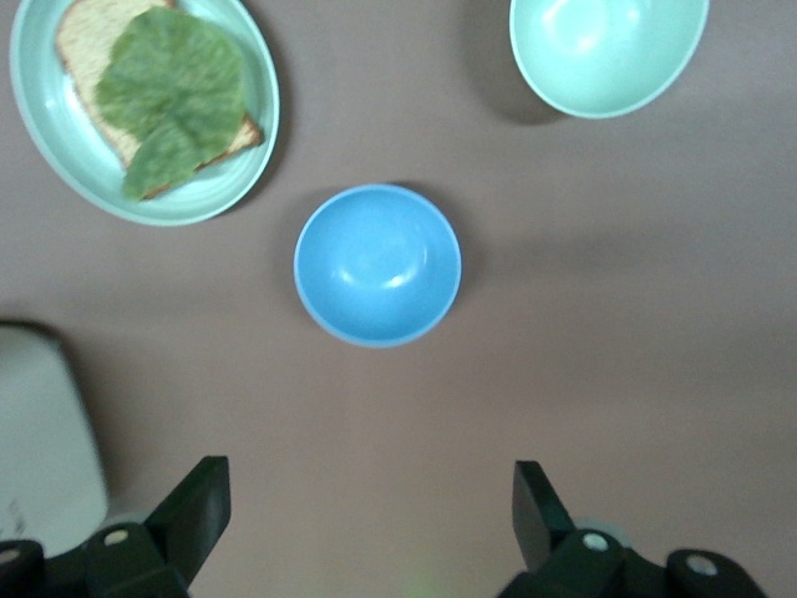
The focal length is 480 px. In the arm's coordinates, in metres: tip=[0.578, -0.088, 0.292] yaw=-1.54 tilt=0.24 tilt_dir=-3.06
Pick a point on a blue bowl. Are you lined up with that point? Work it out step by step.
Blue bowl: pixel (376, 264)
Going straight down, the gripper lands at: (386, 270)
Gap right in the image ≈ -0.009 m
Gap up in the image ≈ 0.005 m
Image right, in the arm's axes = (cos(yaw), sin(yaw)) = (cos(-1.54), sin(-1.54)) = (0.031, -1.000)
Image up, in the arm's axes = (-sin(yaw), cos(yaw)) = (1.000, 0.031)
Move = gap right * image right + gap up * image up = -0.009 * (0.031, -1.000) + 0.005 * (1.000, 0.031) = (0.005, 0.009) m
New position = tip + move = (0.578, -0.088) + (0.005, 0.009) = (0.583, -0.079) m
Length of the move = sqrt(0.005^2 + 0.009^2) = 0.010 m
Lined up (within 0.02 m)? 0.010 < 0.02, so yes
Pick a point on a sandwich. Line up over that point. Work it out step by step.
Sandwich: pixel (172, 94)
Going straight down, the gripper lands at: (386, 270)
Gap right in the image ≈ -0.159 m
Gap up in the image ≈ 0.148 m
Image right, in the arm's axes = (cos(yaw), sin(yaw)) = (cos(-1.54), sin(-1.54)) = (0.031, -1.000)
Image up, in the arm's axes = (-sin(yaw), cos(yaw)) = (1.000, 0.031)
Move = gap right * image right + gap up * image up = -0.159 * (0.031, -1.000) + 0.148 * (1.000, 0.031) = (0.143, 0.164) m
New position = tip + move = (0.578, -0.088) + (0.143, 0.164) = (0.721, 0.076) m
Length of the move = sqrt(0.143^2 + 0.164^2) = 0.218 m
Already lined up (within 0.02 m)? 0.218 >= 0.02, so no
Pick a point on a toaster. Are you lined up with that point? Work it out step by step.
Toaster: pixel (44, 436)
Going straight down, the gripper lands at: (386, 270)
Gap right in the image ≈ -0.306 m
Gap up in the image ≈ -0.132 m
Image right, in the arm's axes = (cos(yaw), sin(yaw)) = (cos(-1.54), sin(-1.54)) = (0.031, -1.000)
Image up, in the arm's axes = (-sin(yaw), cos(yaw)) = (1.000, 0.031)
Move = gap right * image right + gap up * image up = -0.306 * (0.031, -1.000) + (-0.132) * (1.000, 0.031) = (-0.141, 0.302) m
New position = tip + move = (0.578, -0.088) + (-0.141, 0.302) = (0.437, 0.214) m
Length of the move = sqrt((-0.141)^2 + 0.302^2) = 0.333 m
Lined up (within 0.02 m)? 0.333 >= 0.02, so no
